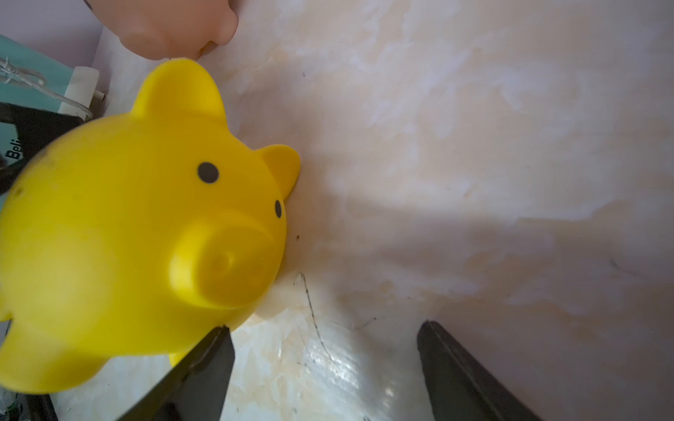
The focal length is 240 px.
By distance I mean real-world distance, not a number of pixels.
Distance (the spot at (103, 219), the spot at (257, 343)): 105 mm
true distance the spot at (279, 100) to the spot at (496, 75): 127 mm
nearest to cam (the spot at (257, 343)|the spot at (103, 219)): the spot at (103, 219)
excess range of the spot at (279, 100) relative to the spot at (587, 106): 78 mm
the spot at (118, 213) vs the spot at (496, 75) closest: the spot at (118, 213)
